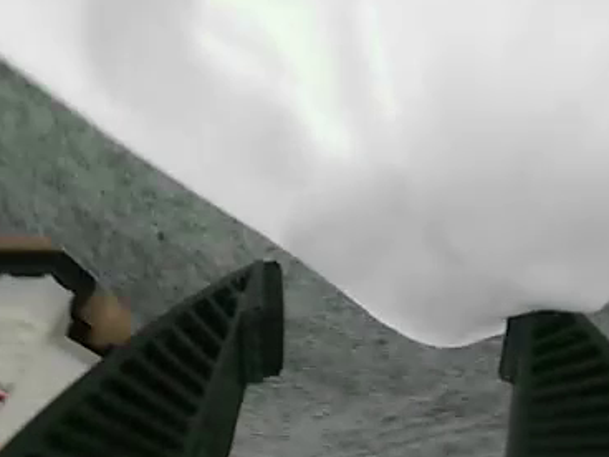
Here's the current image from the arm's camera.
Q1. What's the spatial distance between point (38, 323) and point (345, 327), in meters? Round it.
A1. Close to 0.09 m.

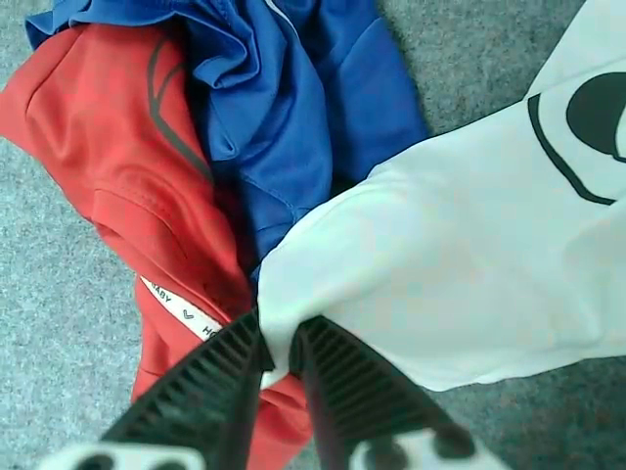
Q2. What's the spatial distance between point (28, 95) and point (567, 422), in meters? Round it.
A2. Close to 0.31 m.

